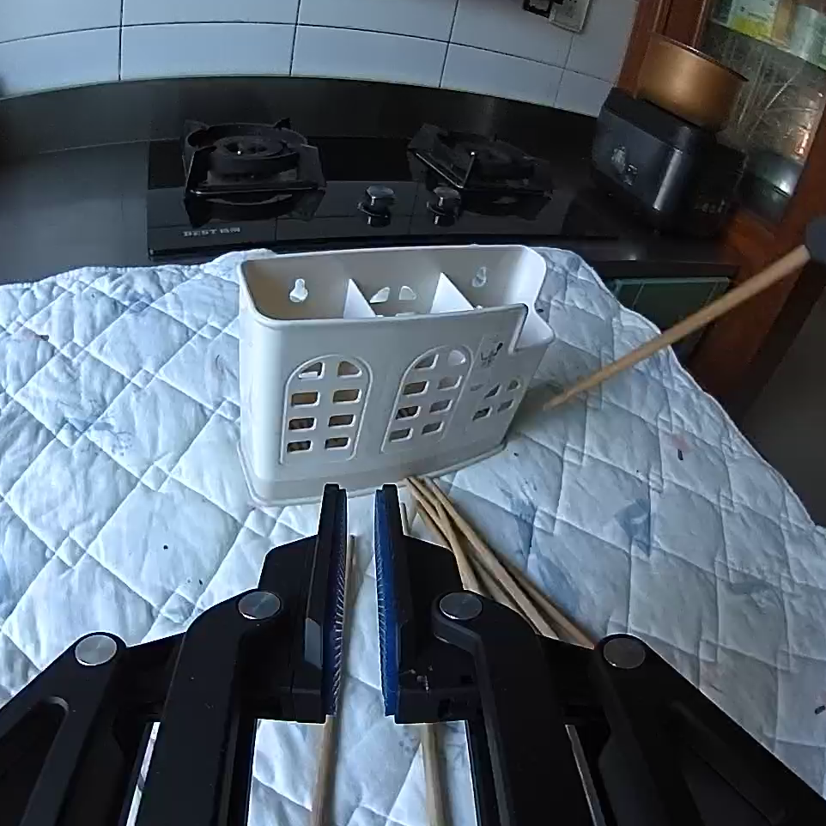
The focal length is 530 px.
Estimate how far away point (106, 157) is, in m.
0.784
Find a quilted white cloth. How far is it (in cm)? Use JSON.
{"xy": [82, 472], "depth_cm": 31.2}
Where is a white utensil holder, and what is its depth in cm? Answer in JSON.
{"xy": [383, 364], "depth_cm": 26.4}
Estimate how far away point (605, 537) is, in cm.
33.6
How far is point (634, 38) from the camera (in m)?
1.018
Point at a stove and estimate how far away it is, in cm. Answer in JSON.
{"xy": [230, 185], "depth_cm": 69.2}
